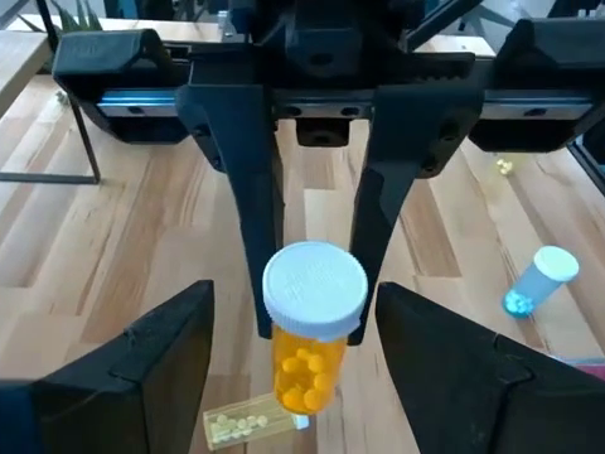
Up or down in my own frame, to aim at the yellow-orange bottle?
up
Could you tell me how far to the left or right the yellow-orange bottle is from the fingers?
0.002 m to the right
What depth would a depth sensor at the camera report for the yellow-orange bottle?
0.100 m
